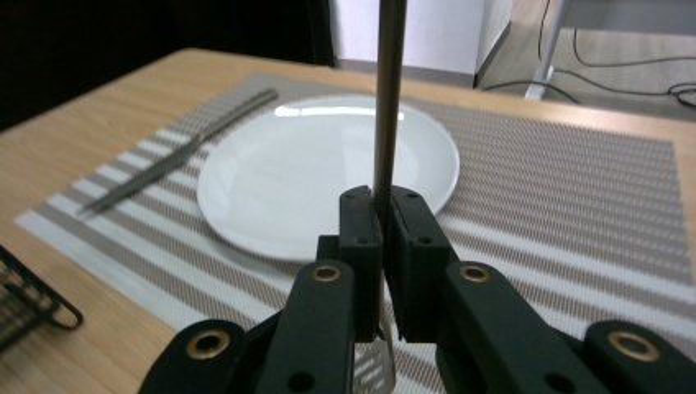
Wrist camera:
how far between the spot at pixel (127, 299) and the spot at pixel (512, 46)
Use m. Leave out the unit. 2.222
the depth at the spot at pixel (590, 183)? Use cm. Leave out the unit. 25.7
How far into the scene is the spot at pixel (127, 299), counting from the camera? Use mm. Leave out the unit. 222
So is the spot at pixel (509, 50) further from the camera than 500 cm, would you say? no
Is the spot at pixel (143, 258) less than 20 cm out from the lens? no
